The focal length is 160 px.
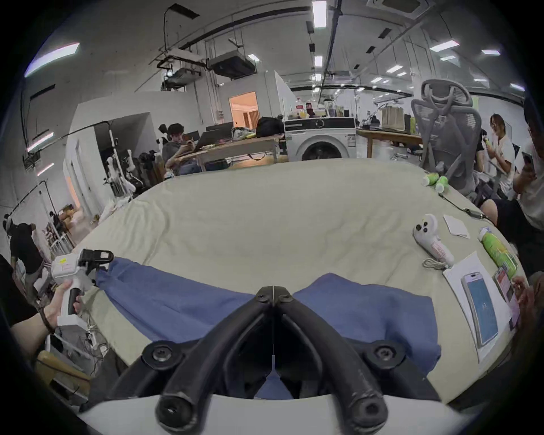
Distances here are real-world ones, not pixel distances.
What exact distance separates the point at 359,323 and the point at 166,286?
0.334m

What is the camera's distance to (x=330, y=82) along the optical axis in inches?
214.63

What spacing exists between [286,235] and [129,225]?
0.694 meters

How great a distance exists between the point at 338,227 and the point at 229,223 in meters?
0.281

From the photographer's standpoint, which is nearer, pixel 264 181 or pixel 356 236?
pixel 356 236

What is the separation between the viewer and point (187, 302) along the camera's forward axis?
0.226m

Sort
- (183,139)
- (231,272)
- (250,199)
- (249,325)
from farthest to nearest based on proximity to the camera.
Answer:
(183,139) > (250,199) > (231,272) > (249,325)

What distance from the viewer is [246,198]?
0.568 metres

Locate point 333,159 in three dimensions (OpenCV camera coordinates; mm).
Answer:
(397, -373, 940)

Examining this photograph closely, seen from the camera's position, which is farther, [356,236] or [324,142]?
[324,142]

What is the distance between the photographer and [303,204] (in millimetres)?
466

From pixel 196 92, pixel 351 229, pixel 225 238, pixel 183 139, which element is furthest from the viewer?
pixel 196 92

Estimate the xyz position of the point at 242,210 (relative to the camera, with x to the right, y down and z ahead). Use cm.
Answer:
(-8.9, -2.2, 48.9)

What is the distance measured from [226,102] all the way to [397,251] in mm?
6978

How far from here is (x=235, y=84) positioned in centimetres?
468.8

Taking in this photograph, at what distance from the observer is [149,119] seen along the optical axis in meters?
3.334

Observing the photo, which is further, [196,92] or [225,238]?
[196,92]

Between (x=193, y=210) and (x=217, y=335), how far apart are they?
562 millimetres

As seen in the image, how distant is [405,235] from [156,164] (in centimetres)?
534.8

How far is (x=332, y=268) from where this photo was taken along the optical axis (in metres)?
0.260

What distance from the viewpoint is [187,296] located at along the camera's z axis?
0.236 meters

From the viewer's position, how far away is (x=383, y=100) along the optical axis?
4.946 meters

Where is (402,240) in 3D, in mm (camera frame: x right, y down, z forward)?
(280, 49, 270)
